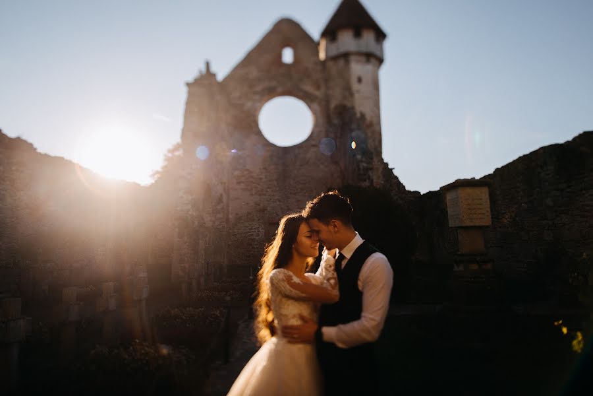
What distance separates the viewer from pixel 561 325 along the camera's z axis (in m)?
5.82

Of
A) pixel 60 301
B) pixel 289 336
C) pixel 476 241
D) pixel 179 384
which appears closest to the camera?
pixel 289 336

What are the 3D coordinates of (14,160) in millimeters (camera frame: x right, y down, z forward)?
(-10866, -1462, 14352)

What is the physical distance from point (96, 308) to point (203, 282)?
6.16m

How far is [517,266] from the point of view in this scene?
1179 cm

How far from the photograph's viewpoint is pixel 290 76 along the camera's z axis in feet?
71.1

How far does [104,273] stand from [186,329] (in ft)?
22.6

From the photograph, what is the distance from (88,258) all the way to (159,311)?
8.53 meters

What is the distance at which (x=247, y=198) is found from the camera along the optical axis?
2061 cm

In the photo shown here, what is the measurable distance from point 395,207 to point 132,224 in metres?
14.3

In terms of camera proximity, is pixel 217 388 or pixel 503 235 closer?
pixel 217 388

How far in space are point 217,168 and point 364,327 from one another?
58.8 feet

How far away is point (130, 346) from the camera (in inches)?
192

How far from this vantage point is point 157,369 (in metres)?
4.07

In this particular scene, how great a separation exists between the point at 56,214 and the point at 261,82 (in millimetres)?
12367

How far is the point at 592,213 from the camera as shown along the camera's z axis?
30.0ft

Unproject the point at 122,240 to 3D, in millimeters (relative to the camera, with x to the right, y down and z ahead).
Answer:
(-8205, 2001, 17516)

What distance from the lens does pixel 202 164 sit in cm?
1881

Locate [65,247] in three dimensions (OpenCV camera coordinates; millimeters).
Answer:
(-9564, 2060, 15406)

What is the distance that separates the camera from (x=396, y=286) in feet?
35.6

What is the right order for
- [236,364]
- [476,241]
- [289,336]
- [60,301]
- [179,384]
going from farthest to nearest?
1. [60,301]
2. [476,241]
3. [236,364]
4. [179,384]
5. [289,336]

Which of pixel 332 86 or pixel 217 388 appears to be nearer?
pixel 217 388

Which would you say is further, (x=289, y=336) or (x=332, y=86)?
(x=332, y=86)
